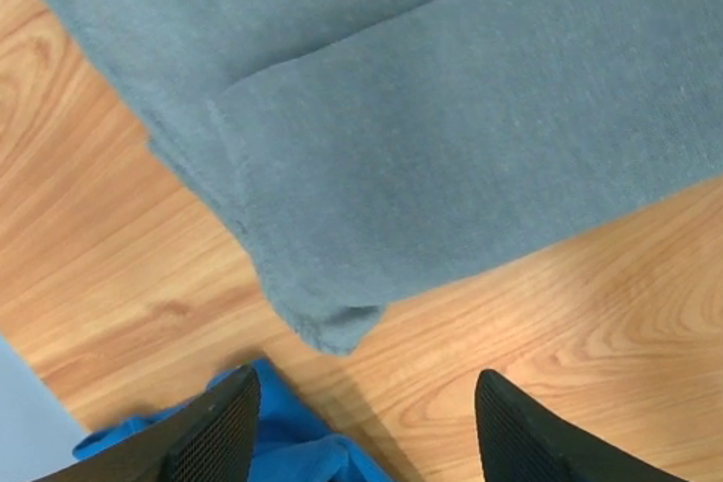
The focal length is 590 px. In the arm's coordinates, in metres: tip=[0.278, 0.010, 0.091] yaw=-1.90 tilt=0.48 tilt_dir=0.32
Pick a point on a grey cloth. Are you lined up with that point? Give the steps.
Grey cloth: pixel (401, 115)
Where the gripper would land: (418, 290)
Gap right in the image ≈ -0.010 m
Gap up in the image ≈ 0.055 m
Image right, in the arm's axes = (cos(yaw), sin(yaw)) = (cos(-1.90), sin(-1.90)) = (-0.323, -0.946)
Image up, in the arm's axes = (-sin(yaw), cos(yaw)) = (0.946, -0.323)
Move = gap right * image right + gap up * image up = -0.010 * (-0.323, -0.946) + 0.055 * (0.946, -0.323) = (0.055, -0.008) m
Goal = tip + move = (0.278, 0.010) + (0.055, -0.008) = (0.333, 0.002) m
Length of the move = sqrt(0.055^2 + (-0.008)^2) = 0.056 m
Lined up (within 0.02 m)? 0.056 >= 0.02, so no
